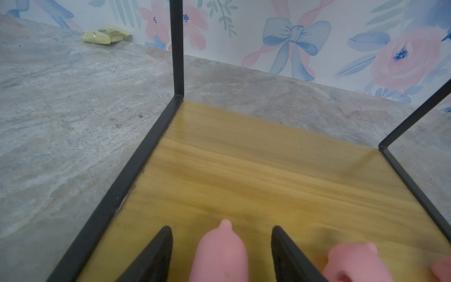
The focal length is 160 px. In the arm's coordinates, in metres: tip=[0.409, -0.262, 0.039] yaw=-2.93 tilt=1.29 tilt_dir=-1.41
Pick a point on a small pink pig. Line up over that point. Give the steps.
Small pink pig: pixel (354, 264)
Going straight down, the gripper lands at: (220, 235)
Gap right in the picture ≈ 0.072 m
Gap up in the picture ≈ -0.014 m
Picture right, in the arm's axes = (cos(yaw), sin(yaw)) = (cos(-2.93), sin(-2.93)) = (-0.978, -0.210)
Picture up, in the arm's axes = (-sin(yaw), cos(yaw)) = (0.210, -0.978)
Move = gap right · picture right + gap up · picture up = 0.072 · (-0.978, -0.210) + (-0.014) · (0.210, -0.978) = (-0.073, -0.001) m
New position = tip + move = (0.409, -0.262) + (-0.073, -0.001) = (0.336, -0.263) m
Distance to move = √((-0.073)² + (-0.001)²) = 0.073 m
Lined up already (within 0.02 m)? 0.073 ≥ 0.02, so no
